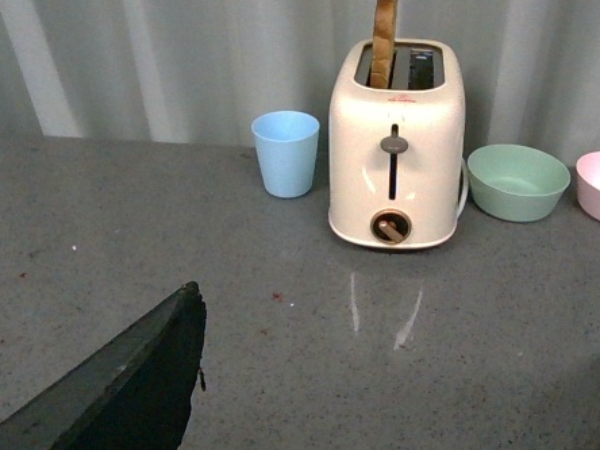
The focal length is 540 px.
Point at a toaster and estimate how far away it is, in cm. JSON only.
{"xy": [396, 137], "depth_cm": 47.1}
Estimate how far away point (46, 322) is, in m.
0.464
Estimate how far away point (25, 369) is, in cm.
42.2
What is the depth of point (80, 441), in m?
0.063
